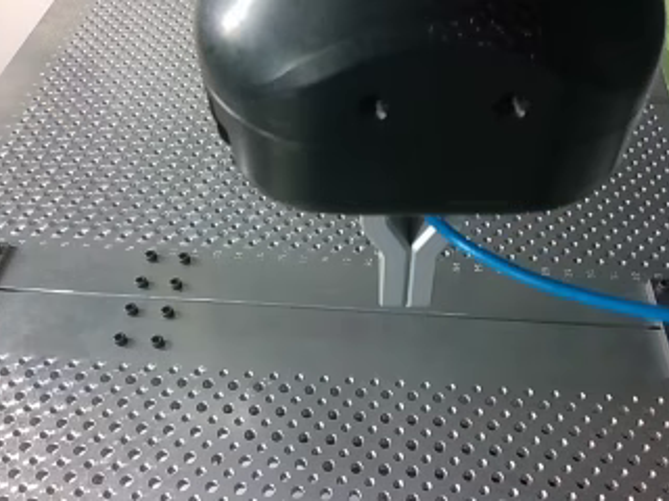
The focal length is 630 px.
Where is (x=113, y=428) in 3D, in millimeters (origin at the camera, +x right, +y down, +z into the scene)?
(-163, 133, 475)

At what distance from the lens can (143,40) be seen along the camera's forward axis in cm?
83.0

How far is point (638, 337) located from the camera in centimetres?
52.0

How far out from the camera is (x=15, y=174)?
0.669 metres

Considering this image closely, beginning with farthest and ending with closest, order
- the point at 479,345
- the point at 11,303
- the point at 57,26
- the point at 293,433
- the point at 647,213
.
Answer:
the point at 57,26 > the point at 647,213 > the point at 11,303 > the point at 479,345 > the point at 293,433

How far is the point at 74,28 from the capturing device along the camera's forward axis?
33.49 inches

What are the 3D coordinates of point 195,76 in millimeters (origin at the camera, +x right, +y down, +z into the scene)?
(-167, -210, 779)

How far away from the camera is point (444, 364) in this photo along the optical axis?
1.662 feet

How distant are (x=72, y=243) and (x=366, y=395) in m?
0.315

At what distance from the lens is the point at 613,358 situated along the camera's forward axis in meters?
0.508

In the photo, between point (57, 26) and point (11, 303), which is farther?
point (57, 26)

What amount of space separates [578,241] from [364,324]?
0.734 feet

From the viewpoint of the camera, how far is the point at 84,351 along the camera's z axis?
0.521 meters

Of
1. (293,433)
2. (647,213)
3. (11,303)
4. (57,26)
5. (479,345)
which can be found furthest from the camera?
(57,26)

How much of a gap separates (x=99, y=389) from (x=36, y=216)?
219 mm

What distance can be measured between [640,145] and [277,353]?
0.458 meters

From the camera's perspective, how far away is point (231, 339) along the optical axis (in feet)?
1.724

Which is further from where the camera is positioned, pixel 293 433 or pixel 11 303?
pixel 11 303

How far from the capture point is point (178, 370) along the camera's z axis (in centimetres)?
50.7

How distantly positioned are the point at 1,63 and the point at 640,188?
2.538 feet

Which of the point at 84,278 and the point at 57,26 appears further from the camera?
the point at 57,26

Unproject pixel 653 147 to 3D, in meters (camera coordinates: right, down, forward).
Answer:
(0.343, -0.111, 0.680)
